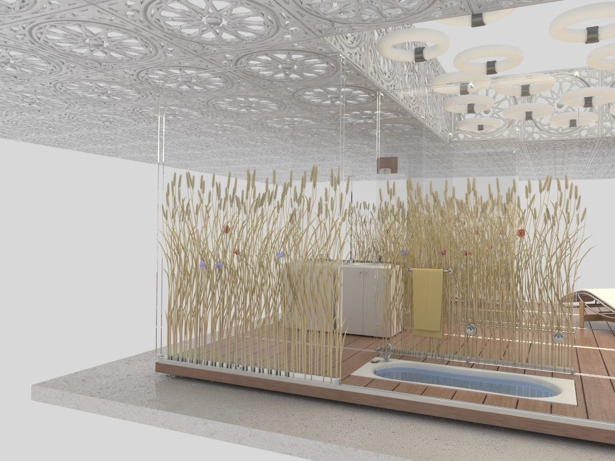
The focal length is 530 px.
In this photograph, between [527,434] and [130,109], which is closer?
[527,434]

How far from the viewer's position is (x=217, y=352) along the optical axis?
462 centimetres

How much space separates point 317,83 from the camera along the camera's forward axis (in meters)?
4.23

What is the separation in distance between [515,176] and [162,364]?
363 centimetres

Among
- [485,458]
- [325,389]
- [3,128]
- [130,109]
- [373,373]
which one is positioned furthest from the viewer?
[3,128]

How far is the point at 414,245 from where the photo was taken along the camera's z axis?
5.16 m

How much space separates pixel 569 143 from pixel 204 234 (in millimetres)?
3260

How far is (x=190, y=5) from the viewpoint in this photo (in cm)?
377

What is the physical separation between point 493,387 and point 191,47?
3831mm

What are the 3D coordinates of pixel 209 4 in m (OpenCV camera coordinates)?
(-0.69, -1.59, 3.74)

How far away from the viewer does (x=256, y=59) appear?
495 cm

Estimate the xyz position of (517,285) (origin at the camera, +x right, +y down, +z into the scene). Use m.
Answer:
(1.88, 0.49, 4.76)

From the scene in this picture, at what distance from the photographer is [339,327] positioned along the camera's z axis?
4220 millimetres

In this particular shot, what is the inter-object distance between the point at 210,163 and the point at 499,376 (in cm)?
311

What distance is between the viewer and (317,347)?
13.9 ft

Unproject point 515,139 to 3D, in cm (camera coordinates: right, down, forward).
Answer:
(187, -82, 477)

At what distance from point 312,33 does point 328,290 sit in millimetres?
2062

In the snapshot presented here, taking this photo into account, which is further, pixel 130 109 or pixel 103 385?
pixel 130 109

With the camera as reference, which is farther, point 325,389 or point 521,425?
point 325,389

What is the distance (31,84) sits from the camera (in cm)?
594

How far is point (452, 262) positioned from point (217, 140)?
243cm

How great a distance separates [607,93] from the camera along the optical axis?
6.86 metres

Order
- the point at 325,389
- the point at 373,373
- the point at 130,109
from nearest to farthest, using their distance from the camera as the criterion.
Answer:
1. the point at 325,389
2. the point at 373,373
3. the point at 130,109
